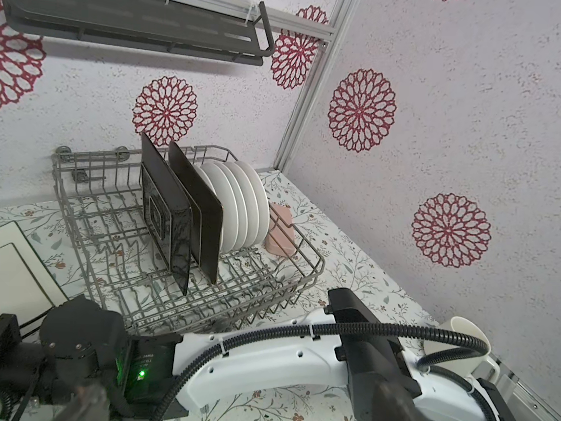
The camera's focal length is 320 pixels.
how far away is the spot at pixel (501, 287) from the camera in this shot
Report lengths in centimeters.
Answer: 78.9 centimeters
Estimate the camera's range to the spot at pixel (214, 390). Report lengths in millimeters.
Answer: 330 millimeters
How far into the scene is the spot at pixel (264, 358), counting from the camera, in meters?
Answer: 0.329 meters
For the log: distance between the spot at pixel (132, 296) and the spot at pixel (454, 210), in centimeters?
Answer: 74.5 centimeters
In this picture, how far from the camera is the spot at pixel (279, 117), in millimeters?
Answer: 1047 millimeters
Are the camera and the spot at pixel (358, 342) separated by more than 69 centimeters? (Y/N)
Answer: N
